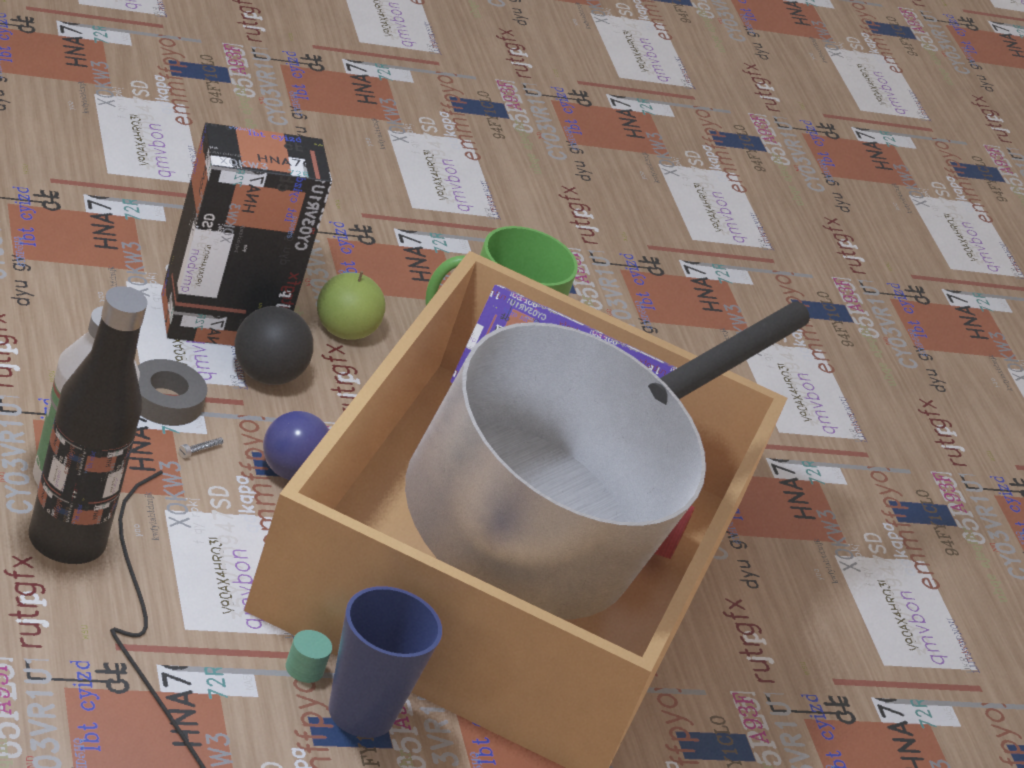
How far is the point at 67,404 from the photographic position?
1830 mm

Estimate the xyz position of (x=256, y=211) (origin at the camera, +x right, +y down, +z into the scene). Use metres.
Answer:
(-0.211, -0.142, 2.087)

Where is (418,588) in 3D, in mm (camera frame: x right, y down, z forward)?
(-68, 150, 1851)

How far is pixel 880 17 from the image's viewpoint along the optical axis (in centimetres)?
304.8

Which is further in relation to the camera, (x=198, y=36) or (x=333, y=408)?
(x=198, y=36)

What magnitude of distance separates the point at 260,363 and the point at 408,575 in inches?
13.02

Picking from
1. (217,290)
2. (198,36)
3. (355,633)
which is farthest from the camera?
(198,36)

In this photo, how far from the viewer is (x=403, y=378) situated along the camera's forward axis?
2.078 metres

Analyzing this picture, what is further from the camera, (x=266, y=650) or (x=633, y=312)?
(x=633, y=312)

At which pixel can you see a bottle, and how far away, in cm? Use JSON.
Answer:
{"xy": [92, 439], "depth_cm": 183.3}

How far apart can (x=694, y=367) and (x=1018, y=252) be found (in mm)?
840

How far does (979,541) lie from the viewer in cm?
226.6

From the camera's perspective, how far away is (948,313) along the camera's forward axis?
8.390ft

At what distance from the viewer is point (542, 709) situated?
1.868 m

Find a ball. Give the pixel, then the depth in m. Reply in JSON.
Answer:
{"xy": [292, 441], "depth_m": 2.020}

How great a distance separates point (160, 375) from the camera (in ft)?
6.860

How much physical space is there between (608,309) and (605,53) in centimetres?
49.0

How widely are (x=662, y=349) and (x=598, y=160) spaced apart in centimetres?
49.3

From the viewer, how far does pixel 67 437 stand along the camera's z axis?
1840 millimetres
